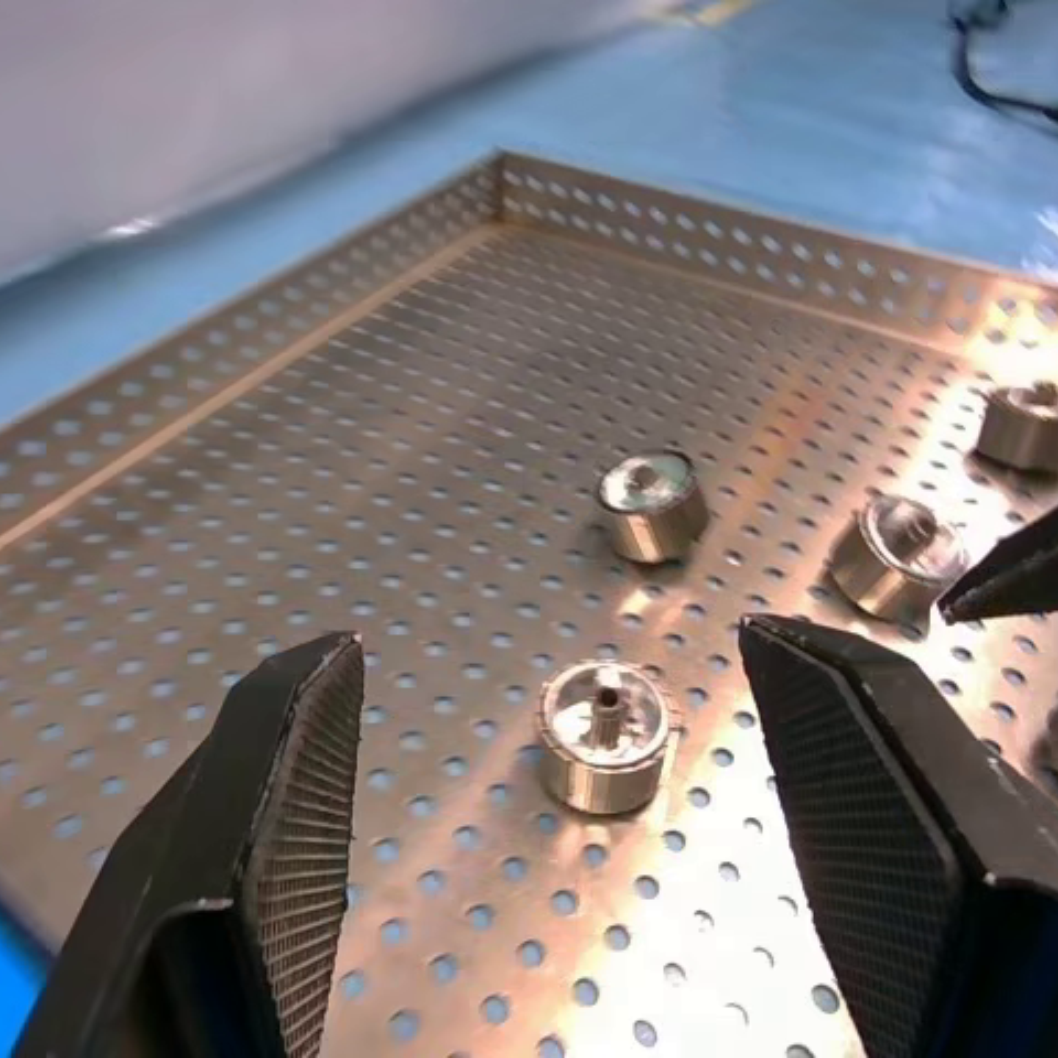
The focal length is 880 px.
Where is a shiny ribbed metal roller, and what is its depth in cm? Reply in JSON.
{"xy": [1034, 424], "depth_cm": 32.9}
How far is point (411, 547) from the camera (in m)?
0.32
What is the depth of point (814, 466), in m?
0.34
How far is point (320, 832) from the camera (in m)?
0.08
